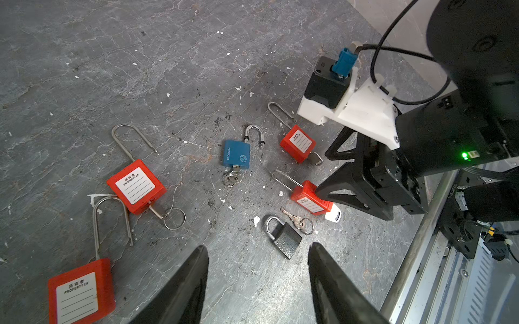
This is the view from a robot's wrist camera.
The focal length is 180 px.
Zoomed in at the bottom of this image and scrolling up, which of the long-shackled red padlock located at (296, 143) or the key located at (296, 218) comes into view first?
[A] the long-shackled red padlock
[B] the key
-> B
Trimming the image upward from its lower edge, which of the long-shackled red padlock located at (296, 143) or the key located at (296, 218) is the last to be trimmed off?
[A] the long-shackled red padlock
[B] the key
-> A
